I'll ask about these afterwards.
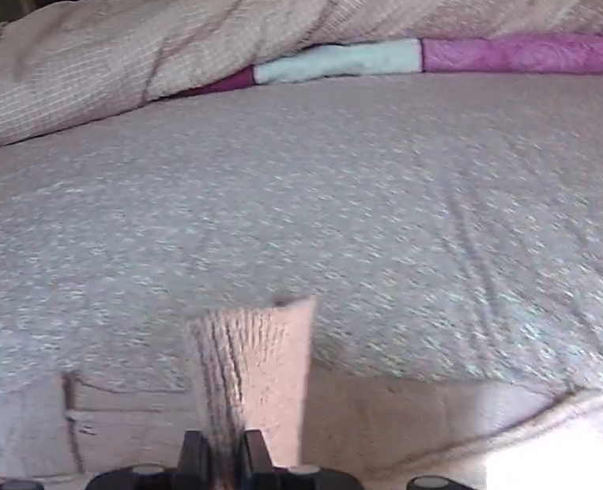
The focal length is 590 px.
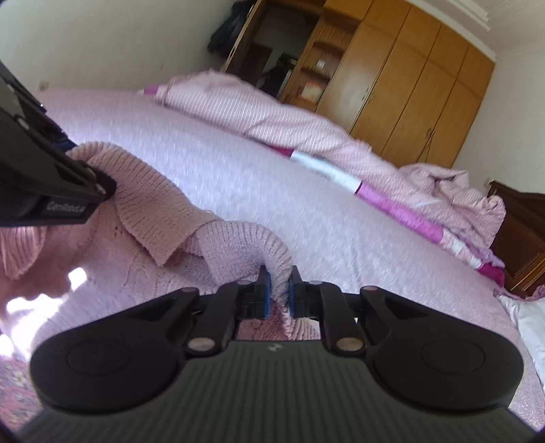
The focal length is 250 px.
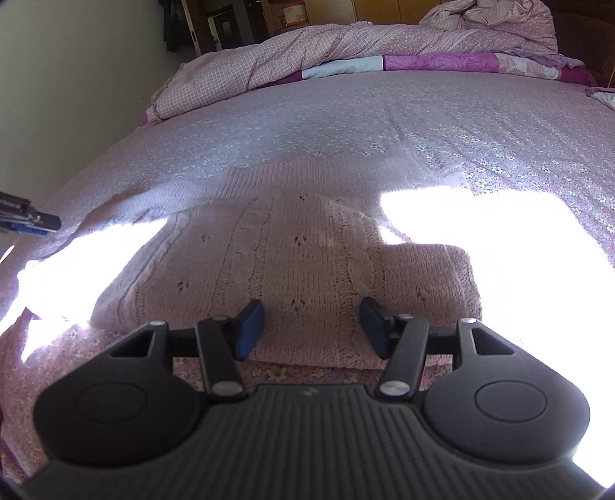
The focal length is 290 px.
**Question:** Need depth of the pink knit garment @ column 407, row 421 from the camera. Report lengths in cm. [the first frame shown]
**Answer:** ~28.3 centimetres

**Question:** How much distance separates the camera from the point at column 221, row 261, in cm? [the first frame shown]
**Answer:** ~45.5 centimetres

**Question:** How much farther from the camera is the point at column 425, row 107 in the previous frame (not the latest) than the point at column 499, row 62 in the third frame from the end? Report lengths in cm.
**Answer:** 128.7 centimetres

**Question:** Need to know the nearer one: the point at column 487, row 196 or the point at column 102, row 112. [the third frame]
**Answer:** The point at column 487, row 196

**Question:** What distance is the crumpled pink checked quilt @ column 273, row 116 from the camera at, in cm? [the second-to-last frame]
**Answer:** ~94.8 centimetres

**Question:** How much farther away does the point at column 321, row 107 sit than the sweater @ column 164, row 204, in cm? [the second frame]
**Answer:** ~241.3 centimetres

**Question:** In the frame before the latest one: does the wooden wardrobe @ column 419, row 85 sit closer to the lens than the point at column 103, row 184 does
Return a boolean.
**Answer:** False

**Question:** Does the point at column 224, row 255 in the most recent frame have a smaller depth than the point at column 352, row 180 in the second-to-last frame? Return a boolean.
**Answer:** True

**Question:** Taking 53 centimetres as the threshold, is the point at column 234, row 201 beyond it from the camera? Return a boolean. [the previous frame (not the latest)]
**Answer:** False

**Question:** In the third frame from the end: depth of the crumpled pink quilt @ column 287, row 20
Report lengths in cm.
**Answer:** ~96.0 centimetres

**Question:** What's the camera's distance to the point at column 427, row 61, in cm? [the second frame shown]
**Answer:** ~198.0 centimetres

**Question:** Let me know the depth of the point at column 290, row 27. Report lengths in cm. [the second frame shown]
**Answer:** ~300.8 centimetres

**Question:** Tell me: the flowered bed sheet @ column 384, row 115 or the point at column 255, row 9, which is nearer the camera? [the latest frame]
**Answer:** The flowered bed sheet @ column 384, row 115

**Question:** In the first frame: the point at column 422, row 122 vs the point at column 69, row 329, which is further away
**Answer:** The point at column 422, row 122

